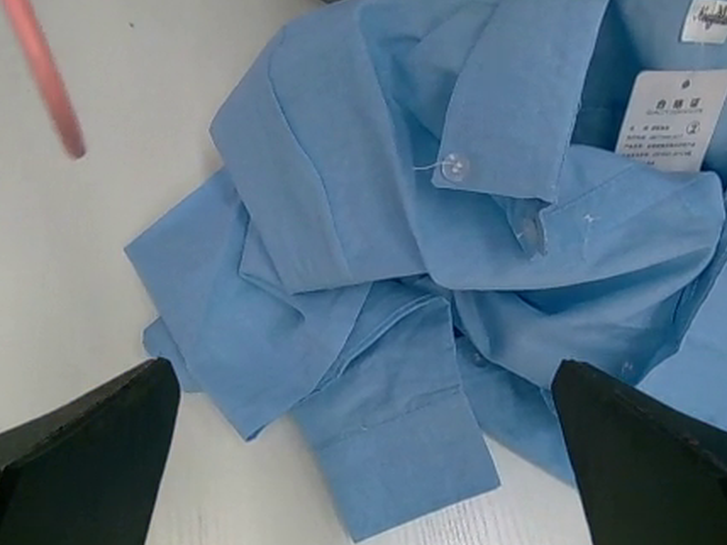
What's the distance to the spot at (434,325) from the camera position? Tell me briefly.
Roughly 377 mm from the viewpoint.
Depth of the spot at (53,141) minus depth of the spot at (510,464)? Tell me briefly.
by 66 mm
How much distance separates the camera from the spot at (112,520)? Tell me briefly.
Around 113 mm.
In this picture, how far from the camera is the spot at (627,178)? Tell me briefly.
It's 295 mm away.
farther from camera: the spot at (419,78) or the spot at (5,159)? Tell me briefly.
The spot at (5,159) is more distant.
